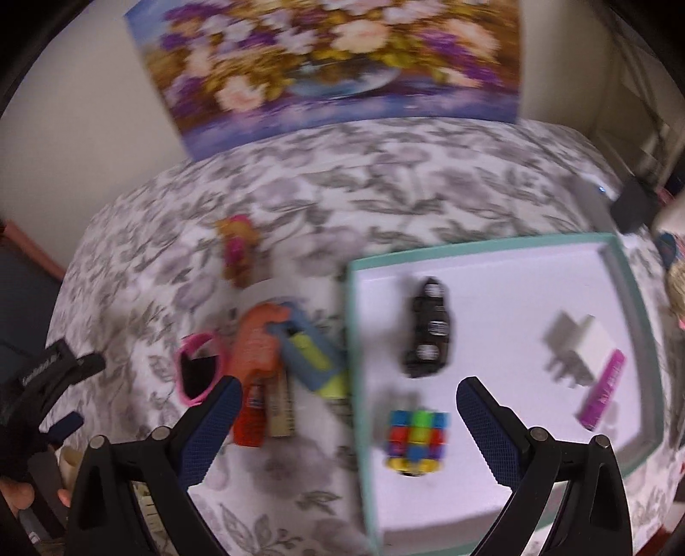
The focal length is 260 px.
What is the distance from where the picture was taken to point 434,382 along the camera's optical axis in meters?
0.182

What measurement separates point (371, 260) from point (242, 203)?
190 millimetres

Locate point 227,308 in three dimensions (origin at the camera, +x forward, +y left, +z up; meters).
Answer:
(0.245, 0.119, -0.007)

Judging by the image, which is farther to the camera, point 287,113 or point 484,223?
point 287,113

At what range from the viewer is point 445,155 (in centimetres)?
27.6

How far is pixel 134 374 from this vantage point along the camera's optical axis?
0.776 ft

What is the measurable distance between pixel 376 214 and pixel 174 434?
0.248 metres

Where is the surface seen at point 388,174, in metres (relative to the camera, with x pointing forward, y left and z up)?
(0.276, -0.047, 0.146)

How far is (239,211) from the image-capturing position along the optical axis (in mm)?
290

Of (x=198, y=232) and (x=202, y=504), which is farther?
(x=198, y=232)

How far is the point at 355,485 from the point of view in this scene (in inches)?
6.44

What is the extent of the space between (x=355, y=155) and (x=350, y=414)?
0.976 ft

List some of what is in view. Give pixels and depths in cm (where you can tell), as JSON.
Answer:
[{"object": "orange tube", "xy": [253, 363], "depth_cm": 16.5}, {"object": "teal-rimmed tray", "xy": [633, 300]}, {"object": "toy car", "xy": [430, 329], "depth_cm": 16.8}, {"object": "painting", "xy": [334, 63]}]

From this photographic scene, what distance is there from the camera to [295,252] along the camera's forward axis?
10.04 inches

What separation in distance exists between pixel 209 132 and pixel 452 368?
1.666 feet

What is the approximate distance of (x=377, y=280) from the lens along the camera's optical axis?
0.223 m

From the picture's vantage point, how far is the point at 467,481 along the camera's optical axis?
14.6 cm

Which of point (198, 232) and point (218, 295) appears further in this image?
point (198, 232)
